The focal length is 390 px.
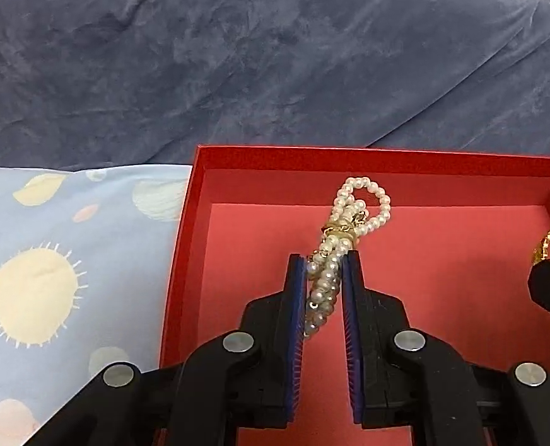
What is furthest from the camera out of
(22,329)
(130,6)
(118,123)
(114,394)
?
(118,123)

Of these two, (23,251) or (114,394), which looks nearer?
(114,394)

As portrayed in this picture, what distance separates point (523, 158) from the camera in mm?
199

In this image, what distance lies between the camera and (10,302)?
19.1 cm

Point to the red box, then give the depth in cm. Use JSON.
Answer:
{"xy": [382, 159], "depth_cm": 20.4}

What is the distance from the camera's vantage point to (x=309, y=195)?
228mm

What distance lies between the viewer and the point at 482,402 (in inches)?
2.41

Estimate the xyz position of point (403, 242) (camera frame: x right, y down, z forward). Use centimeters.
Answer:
(7.5, 1.3, 22.2)

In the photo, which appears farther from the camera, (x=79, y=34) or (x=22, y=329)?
(x=79, y=34)

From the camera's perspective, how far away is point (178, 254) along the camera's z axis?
166 millimetres

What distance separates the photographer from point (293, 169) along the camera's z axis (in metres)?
0.211

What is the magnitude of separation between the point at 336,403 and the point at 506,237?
0.492ft

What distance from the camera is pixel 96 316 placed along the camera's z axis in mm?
194

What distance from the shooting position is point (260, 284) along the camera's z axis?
209 millimetres

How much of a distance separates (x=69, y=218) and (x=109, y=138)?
545 millimetres

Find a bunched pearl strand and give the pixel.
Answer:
[347,232]

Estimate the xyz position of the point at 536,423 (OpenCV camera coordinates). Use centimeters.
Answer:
(4.1, 3.5, 4.8)

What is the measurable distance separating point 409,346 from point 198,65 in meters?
0.614

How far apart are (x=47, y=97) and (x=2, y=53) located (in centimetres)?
13.8
